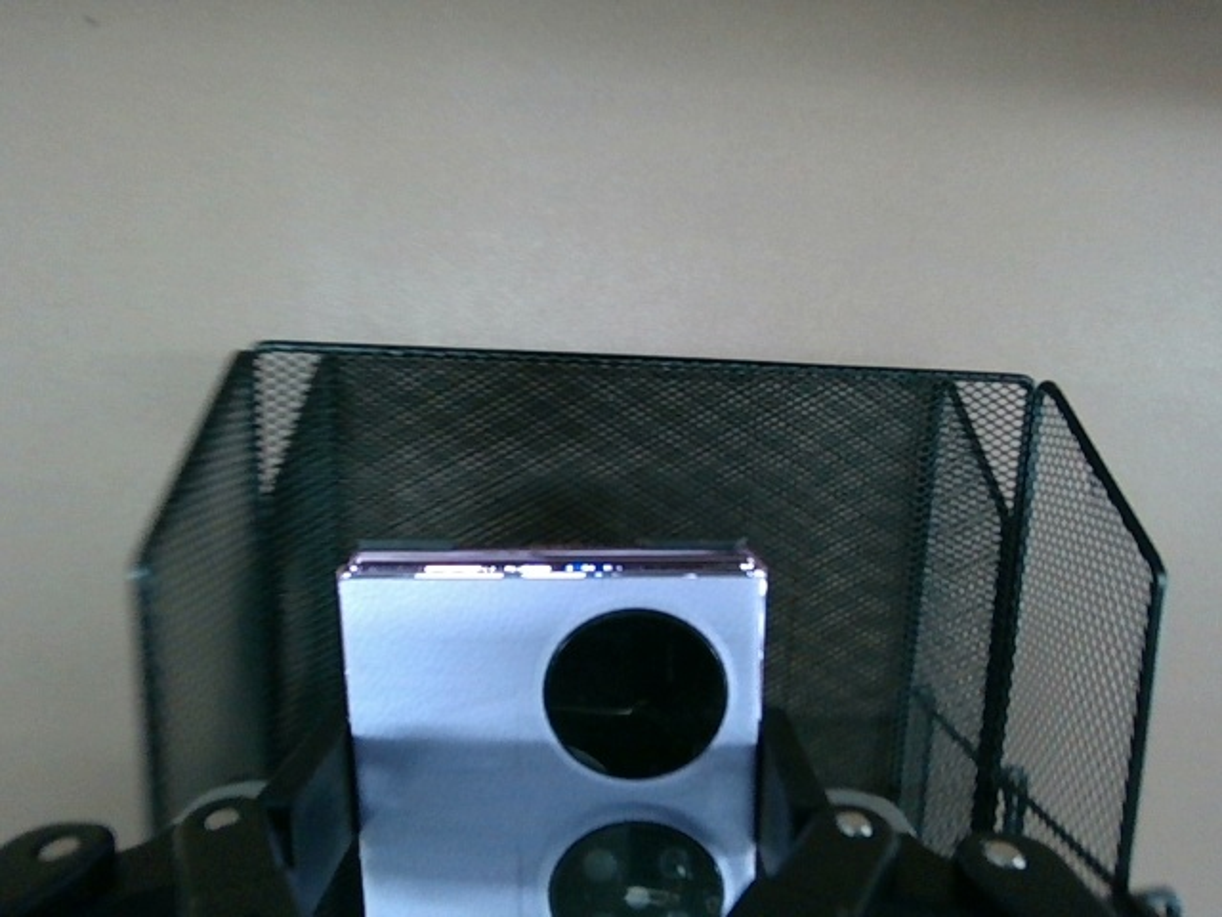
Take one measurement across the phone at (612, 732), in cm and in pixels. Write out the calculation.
Actual size ≈ 7.6 cm
Edges: (351, 735), (760, 731)
Apparent size = √((760 − 351)² + (735 − 731)²) = 409 px
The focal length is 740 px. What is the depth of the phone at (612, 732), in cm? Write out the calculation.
Distance = focal length × actual size / apparent size = 740 × 7.6 / 409 = 13.8 cm
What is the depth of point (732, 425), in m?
0.296
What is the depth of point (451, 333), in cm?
28.2
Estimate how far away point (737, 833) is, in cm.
13.8
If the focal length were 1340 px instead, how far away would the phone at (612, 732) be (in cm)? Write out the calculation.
Distance = focal length × actual size / apparent size = 1340 × 7.6 / 409 = 24.9 cm
